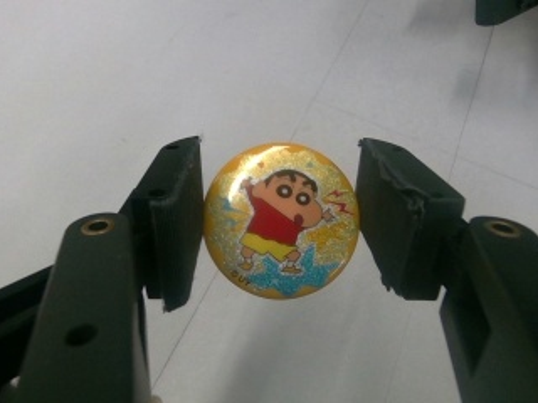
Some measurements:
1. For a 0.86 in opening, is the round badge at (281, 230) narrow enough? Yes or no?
no
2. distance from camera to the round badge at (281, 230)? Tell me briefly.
Somewhere near 3.5 in.
